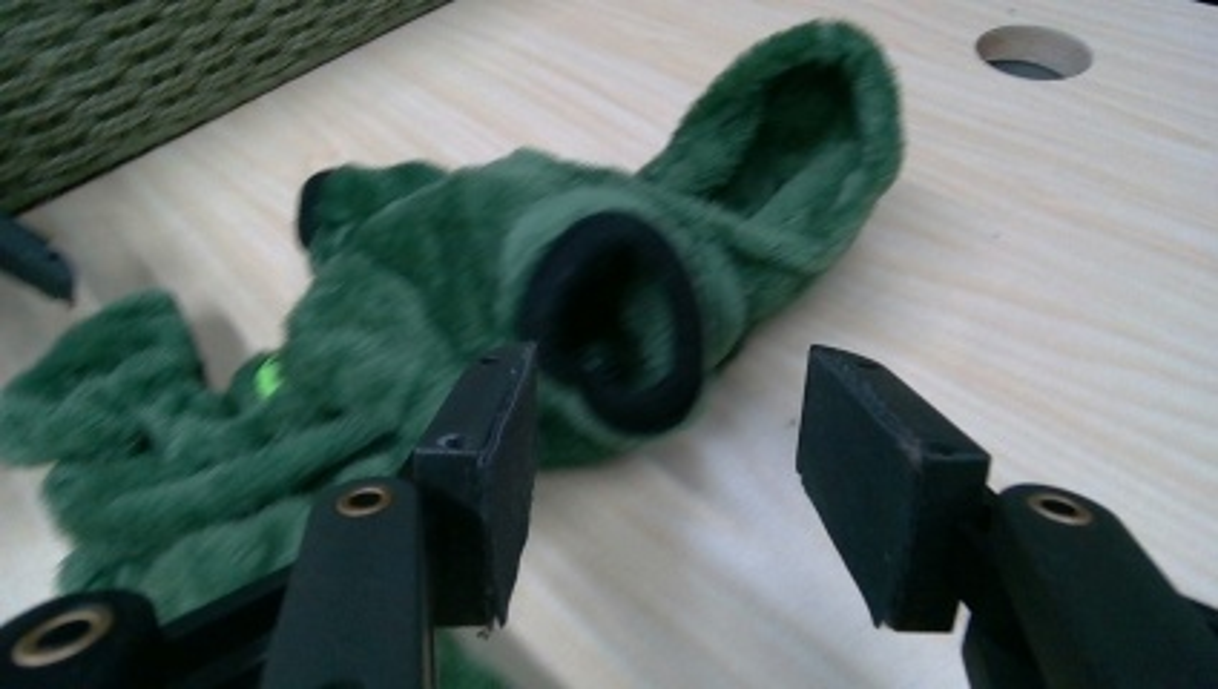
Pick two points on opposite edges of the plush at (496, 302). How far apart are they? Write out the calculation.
Real span ≈ 26.3 cm
Edges: (54, 466), (900, 154)
Span in the image = √((900 - 54)² + (466 - 154)²) = 902 px
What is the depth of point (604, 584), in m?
0.169
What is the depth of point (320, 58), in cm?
34.4
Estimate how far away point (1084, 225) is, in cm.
22.8
